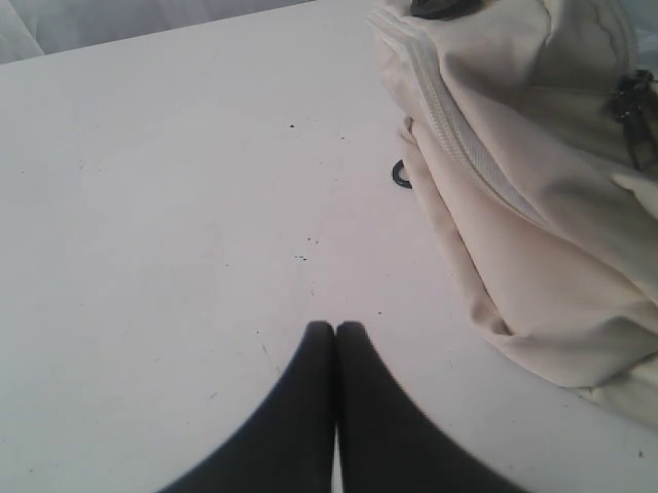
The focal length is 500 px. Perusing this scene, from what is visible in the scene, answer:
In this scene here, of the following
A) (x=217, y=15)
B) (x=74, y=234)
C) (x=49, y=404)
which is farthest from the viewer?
(x=217, y=15)

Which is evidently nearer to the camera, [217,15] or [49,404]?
[49,404]

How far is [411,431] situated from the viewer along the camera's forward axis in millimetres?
73

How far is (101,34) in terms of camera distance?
0.75m

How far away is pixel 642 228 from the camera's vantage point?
0.598ft

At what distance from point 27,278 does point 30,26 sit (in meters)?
0.54

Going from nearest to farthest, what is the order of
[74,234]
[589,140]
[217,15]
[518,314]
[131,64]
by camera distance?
[589,140] < [518,314] < [74,234] < [131,64] < [217,15]

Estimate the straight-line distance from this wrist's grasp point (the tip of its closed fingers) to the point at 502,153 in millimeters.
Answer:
108

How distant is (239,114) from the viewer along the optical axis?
48.1 centimetres

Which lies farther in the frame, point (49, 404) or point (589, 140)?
point (49, 404)

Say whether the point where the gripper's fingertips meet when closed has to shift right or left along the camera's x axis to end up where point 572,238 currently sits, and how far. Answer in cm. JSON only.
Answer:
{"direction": "right", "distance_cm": 8.8}

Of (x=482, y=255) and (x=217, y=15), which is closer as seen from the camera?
(x=482, y=255)

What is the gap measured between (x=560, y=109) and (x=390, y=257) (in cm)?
14.0

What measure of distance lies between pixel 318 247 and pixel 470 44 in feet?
0.56

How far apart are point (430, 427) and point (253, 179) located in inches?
13.44

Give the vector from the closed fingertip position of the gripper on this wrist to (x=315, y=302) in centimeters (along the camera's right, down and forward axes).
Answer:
(-0.9, 1.5, 17.8)

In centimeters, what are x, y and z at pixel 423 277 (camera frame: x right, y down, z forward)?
(5.6, 3.2, 29.7)

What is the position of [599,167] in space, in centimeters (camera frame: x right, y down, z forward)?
(9.7, -2.0, 18.2)

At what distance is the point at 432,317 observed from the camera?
276mm

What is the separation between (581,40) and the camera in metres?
0.19

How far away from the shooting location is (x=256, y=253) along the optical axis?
33.8cm

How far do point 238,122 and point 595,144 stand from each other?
0.33 metres

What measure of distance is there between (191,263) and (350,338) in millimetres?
254

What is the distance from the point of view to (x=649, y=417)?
8.38 inches

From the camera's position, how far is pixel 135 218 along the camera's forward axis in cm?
39.1

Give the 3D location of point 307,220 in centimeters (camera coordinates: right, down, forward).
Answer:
(-1.4, -0.2, 35.3)

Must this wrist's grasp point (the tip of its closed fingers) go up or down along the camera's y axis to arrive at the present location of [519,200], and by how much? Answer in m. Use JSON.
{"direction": "up", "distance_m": 0.040}
